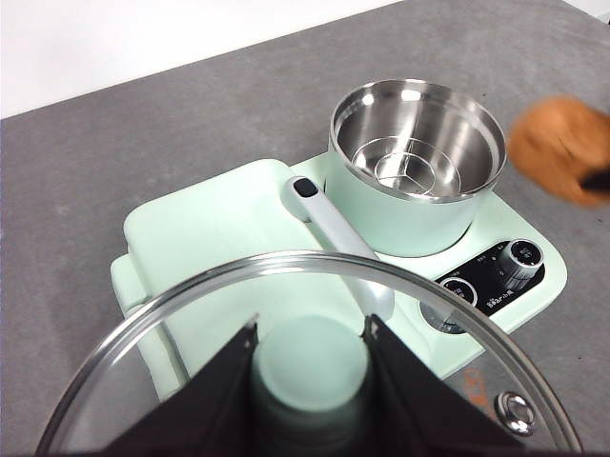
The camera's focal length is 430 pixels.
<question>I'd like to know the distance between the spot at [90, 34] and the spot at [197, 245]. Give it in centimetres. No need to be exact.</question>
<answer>My estimate is 39 centimetres.</answer>
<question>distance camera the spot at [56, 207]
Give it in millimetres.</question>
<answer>The spot at [56, 207] sits about 494 millimetres away.</answer>
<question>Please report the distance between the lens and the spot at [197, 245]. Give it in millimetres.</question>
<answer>I'd estimate 369 millimetres.</answer>
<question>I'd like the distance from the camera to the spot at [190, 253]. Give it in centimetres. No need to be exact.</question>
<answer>About 36 centimetres from the camera.</answer>
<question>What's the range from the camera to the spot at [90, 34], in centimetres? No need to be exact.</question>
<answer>I'd say 57 centimetres.</answer>
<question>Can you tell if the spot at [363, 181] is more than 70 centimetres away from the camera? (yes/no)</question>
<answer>No</answer>
